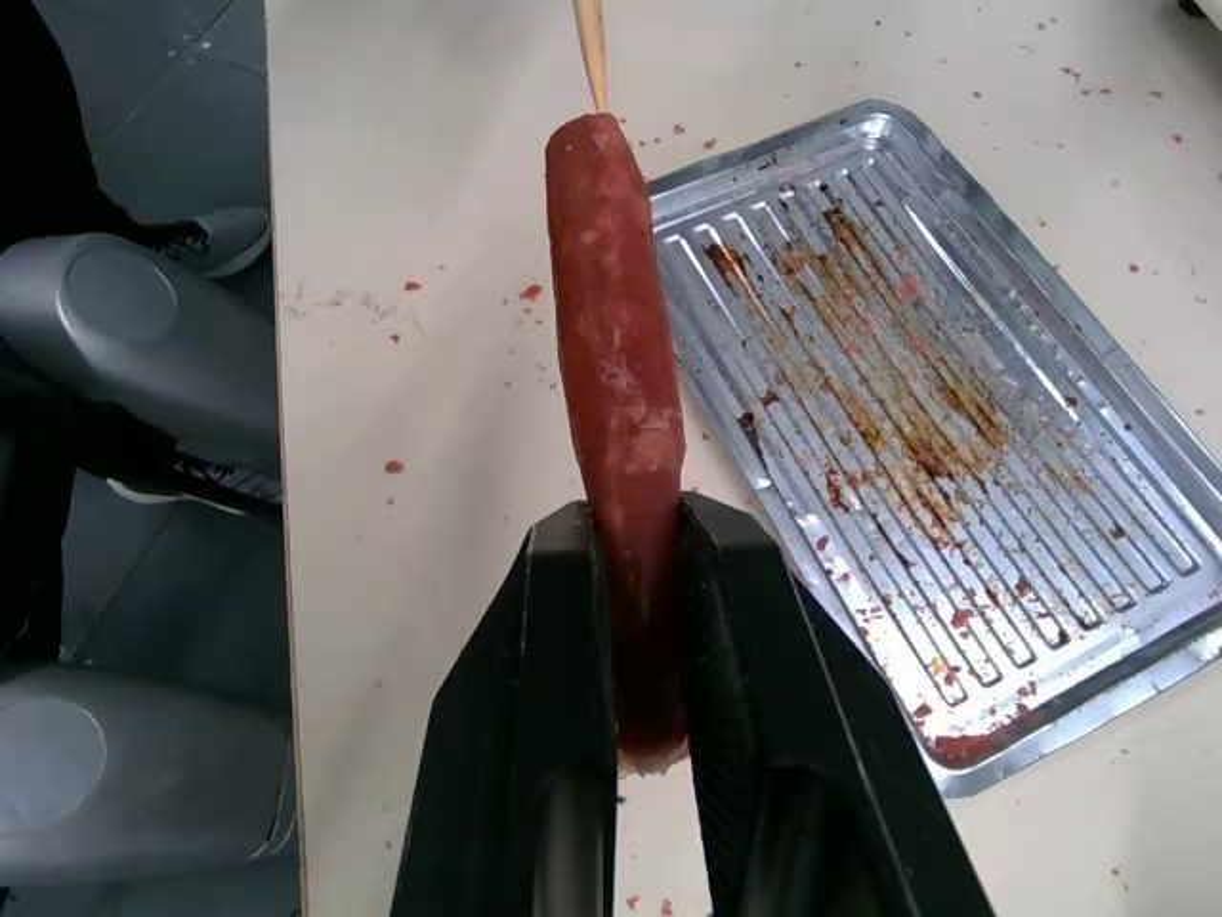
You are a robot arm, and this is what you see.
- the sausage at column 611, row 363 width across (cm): 1.3
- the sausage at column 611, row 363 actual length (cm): 8.7
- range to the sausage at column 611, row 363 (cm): 9.3
